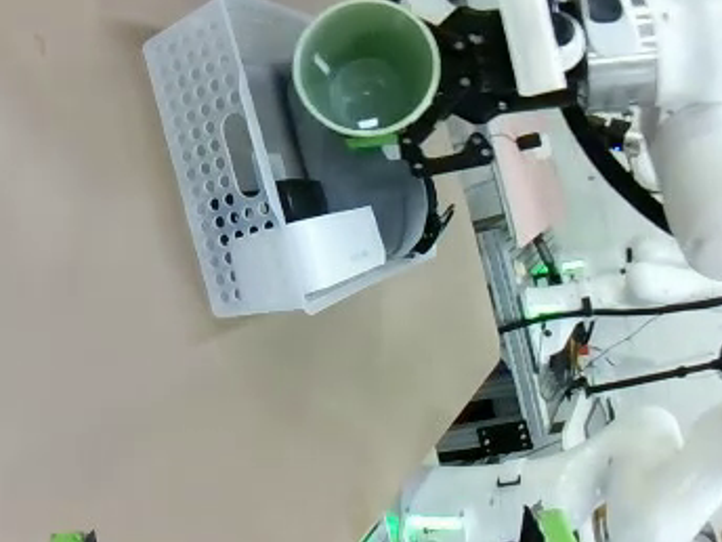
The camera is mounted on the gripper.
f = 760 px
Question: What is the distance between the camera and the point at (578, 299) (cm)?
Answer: The camera is 189.7 centimetres from the point at (578, 299).

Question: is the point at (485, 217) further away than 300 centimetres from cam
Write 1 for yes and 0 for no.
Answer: 0

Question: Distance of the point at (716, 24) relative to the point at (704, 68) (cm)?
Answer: approx 3.1 centimetres

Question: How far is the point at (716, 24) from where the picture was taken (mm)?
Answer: Approximately 446 millimetres.

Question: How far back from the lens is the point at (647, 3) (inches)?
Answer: Around 17.8 inches.

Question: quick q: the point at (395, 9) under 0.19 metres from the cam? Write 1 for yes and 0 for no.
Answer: 0

